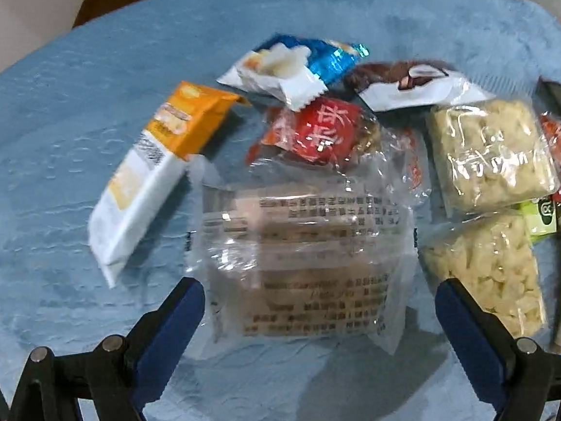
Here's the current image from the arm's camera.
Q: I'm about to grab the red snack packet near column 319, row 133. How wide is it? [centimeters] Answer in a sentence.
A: Measured across, the red snack packet near column 319, row 133 comes to 4.0 cm.
